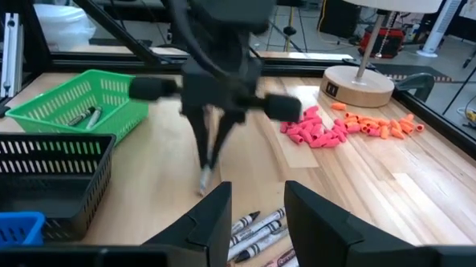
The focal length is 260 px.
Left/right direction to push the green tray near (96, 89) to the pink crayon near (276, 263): right.
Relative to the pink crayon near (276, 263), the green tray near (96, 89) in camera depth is farther.
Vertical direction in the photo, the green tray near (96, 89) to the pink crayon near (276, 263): down.
